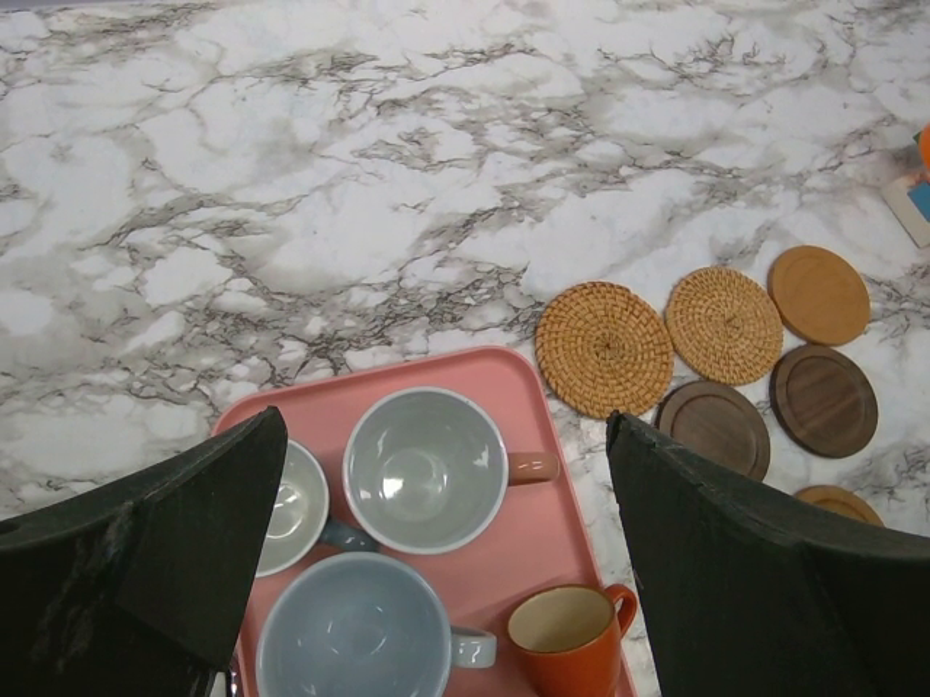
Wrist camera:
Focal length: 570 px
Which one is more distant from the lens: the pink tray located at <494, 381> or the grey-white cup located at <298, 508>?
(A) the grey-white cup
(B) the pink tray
(B)
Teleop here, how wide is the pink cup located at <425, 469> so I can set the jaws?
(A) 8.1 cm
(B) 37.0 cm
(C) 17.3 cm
(A)
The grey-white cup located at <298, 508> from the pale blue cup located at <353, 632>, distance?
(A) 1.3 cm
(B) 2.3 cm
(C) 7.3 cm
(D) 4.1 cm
(C)
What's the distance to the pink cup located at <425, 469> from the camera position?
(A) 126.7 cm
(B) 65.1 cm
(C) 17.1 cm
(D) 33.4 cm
(D)
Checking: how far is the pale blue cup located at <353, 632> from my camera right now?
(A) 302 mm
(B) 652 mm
(A)
